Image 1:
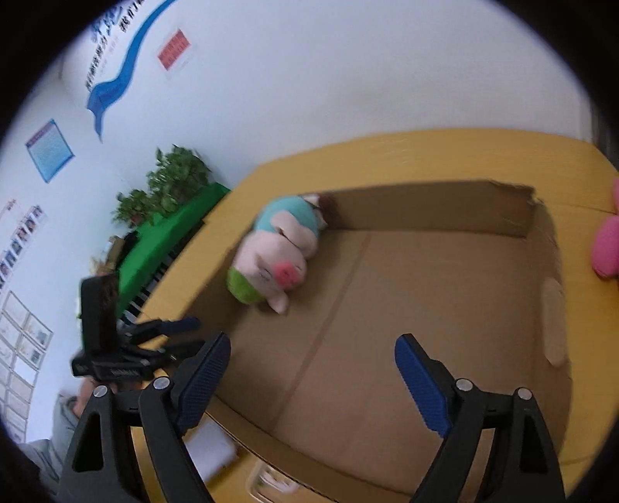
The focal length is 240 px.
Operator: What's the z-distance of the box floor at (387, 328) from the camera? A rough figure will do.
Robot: 25 cm.
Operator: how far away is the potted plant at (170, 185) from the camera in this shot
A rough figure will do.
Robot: 99 cm.
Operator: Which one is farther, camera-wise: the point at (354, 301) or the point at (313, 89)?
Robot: The point at (313, 89).
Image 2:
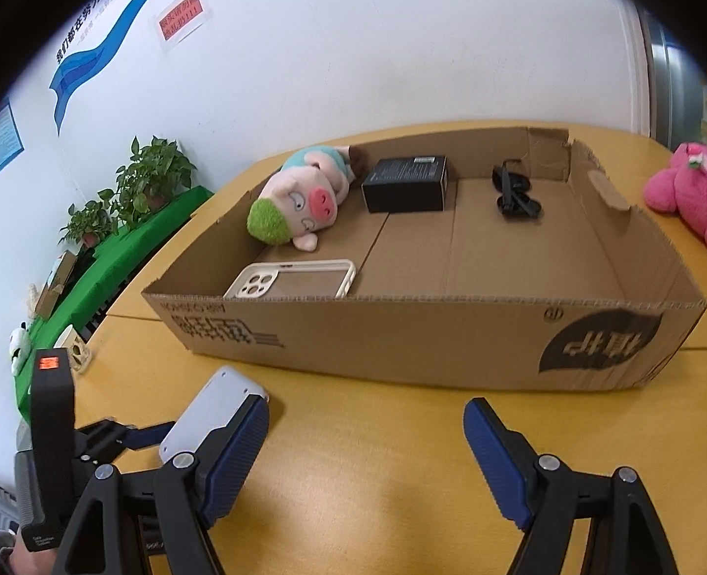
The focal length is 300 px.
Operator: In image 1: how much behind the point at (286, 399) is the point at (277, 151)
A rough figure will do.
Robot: 66 cm.
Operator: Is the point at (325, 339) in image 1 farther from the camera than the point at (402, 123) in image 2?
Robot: No.
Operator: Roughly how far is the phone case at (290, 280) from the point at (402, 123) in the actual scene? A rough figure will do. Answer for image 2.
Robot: 73 cm.
